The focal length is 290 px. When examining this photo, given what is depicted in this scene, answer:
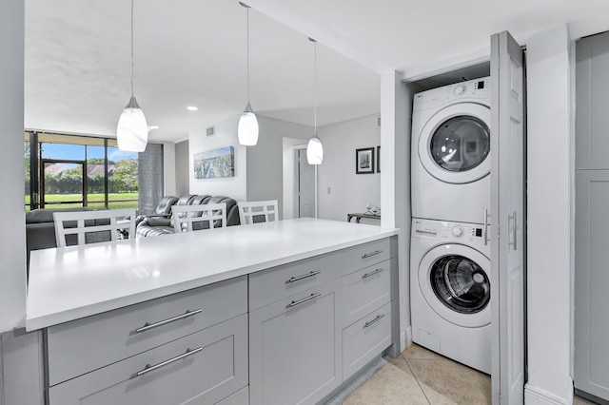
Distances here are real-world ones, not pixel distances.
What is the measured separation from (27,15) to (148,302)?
2.44 m

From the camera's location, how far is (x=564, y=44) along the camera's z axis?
60.8 inches

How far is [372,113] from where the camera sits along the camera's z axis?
4805mm

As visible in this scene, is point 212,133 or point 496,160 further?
point 212,133

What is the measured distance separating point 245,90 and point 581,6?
3.04 m

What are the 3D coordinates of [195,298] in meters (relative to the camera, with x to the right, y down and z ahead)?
(-0.40, 0.35, 1.07)

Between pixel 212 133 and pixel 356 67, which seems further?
pixel 212 133

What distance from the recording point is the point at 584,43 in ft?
5.54

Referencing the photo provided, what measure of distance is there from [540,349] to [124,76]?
4280mm

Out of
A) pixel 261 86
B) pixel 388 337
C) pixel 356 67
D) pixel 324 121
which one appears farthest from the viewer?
pixel 324 121

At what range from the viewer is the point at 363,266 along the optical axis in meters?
1.86

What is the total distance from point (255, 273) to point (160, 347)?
432mm

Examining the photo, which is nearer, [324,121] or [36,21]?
[36,21]

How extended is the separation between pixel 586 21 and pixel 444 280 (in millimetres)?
1704

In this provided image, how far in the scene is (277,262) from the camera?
1.33 metres

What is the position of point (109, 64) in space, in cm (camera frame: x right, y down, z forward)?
(-191, -136, 287)

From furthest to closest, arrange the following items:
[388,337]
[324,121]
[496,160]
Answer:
[324,121] > [388,337] > [496,160]

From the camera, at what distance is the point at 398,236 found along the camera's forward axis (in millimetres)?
2227

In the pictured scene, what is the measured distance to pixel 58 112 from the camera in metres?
4.71

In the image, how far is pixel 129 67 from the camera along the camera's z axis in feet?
9.77

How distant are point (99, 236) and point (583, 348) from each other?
13.6 ft

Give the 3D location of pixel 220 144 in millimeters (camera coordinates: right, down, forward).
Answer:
(-1570, -1073, 5449)

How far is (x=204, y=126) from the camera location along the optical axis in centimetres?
585
